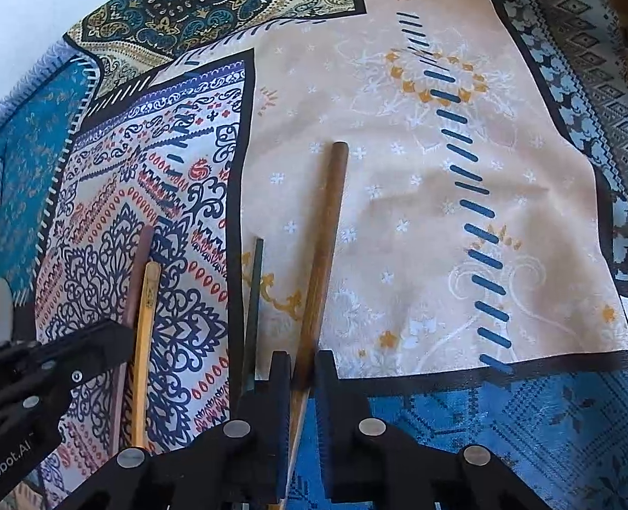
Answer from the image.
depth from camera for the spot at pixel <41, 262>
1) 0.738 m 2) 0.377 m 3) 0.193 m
3

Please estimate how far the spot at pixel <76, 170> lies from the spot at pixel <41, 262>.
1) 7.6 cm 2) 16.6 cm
1

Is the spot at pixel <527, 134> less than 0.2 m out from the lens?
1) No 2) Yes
2

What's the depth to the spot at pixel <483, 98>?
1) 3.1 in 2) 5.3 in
2

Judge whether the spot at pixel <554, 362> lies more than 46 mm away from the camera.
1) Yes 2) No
1

